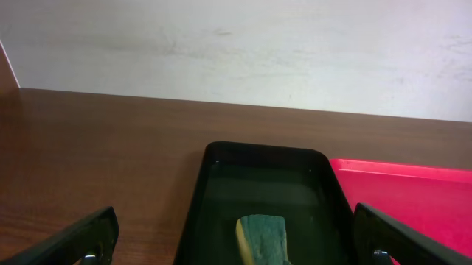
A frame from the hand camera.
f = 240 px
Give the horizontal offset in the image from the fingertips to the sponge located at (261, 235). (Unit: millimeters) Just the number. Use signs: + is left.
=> -27
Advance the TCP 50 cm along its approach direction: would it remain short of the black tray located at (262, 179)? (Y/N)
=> N
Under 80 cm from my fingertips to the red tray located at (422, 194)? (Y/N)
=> Y
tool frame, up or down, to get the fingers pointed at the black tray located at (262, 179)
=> down
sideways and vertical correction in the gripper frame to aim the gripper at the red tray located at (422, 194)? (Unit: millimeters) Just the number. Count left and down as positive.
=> -290, 178
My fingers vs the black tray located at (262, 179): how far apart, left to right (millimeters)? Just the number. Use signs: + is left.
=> -41
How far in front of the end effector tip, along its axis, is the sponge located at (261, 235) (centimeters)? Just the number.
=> 11.1
